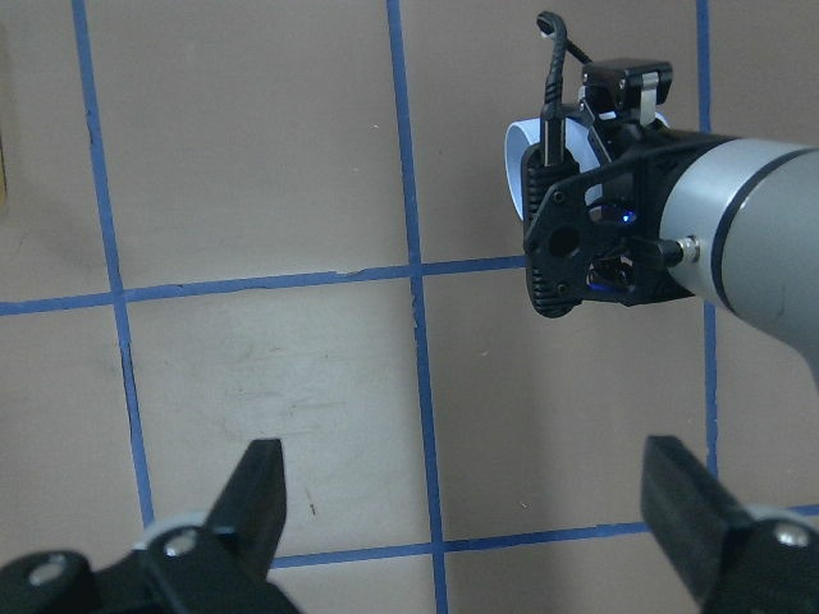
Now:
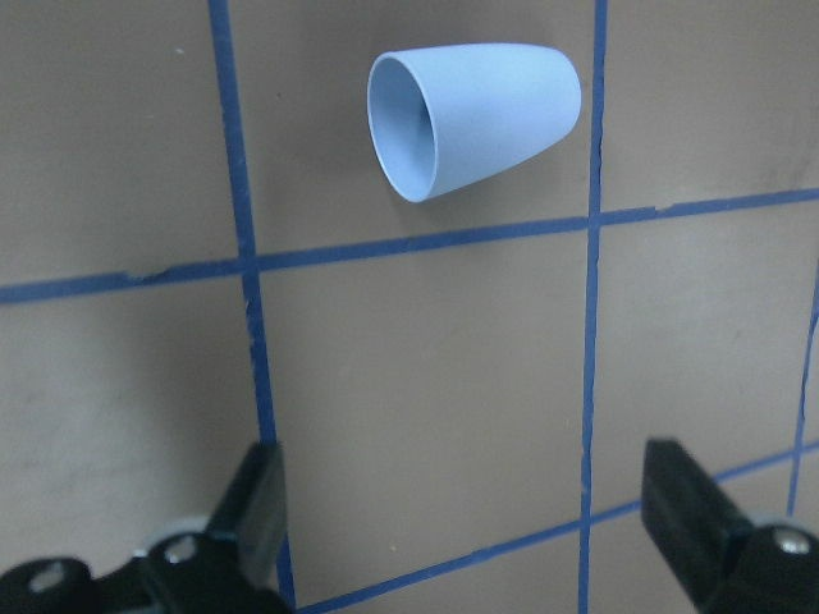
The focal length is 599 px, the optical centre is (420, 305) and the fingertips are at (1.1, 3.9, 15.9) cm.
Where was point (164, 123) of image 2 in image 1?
[363, 173]
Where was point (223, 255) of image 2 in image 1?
[399, 262]
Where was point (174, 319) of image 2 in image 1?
[364, 305]
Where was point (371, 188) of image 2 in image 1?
[507, 218]
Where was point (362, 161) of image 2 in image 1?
[500, 199]
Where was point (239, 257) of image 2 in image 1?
[410, 265]
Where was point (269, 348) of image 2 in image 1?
[428, 331]
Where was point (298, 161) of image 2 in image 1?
[453, 198]
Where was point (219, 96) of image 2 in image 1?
[400, 155]
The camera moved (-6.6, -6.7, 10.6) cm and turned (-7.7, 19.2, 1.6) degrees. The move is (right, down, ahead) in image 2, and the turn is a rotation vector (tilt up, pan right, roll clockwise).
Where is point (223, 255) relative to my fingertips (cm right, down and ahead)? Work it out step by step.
Same point in image 1: (399, 262)
Lens distortion: small
With the camera's turn undone = (399, 262) rotated by (7.7, -19.2, -1.6) degrees = (182, 176)
Parallax in y = 176 − 255 = -79 px
Pixels from centre = 176 − 305 = -129 px
Depth = (focal length × move down − pixels from centre × move ahead) ÷ parallax = (599 × (-6.7) − (-129) × 10.6) ÷ (-79) = (-4013.3 − (-1367.4)) ÷ (-79) = -2645.9 ÷ (-79) = 33.5 cm
Right of the camera = (x − centre x) × depth ÷ focal length = (223 − 420) × 33.5 ÷ 599 = -11.0 cm
Down from the camera = (y − centre y) × depth ÷ focal length = (255 − 305) × 33.5 ÷ 599 = -2.8 cm
Offset = (right, down, depth) − fingertips = (-11.0, -2.8, 33.5) − (1.1, 3.9, 15.9) = (-12.1, -6.7, 17.6) cm
Is that point where the fingertips would close? no
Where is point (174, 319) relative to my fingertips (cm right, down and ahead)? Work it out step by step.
Same point in image 1: (364, 305)
Lens distortion: small
With the camera's turn undone = (364, 305) rotated by (7.7, -19.2, -1.6) degrees = (143, 224)
Parallax in y = 224 − 319 = -95 px
Pixels from centre = 224 − 305 = -81 px
Depth = (focal length × move down − pixels from centre × move ahead) ÷ parallax = (599 × (-6.7) − (-81) × 10.6) ÷ (-95) = (-4013.3 − (-858.6)) ÷ (-95) = -3154.7 ÷ (-95) = 33.2 cm
Right of the camera = (x − centre x) × depth ÷ focal length = (174 − 420) × 33.2 ÷ 599 = -13.6 cm
Down from the camera = (y − centre y) × depth ÷ focal length = (319 − 305) × 33.2 ÷ 599 = 0.8 cm
Offset = (right, down, depth) − fingertips = (-13.6, 0.8, 33.2) − (1.1, 3.9, 15.9) = (-14.7, -3.1, 17.3) cm
Is that point where the fingertips would close? no
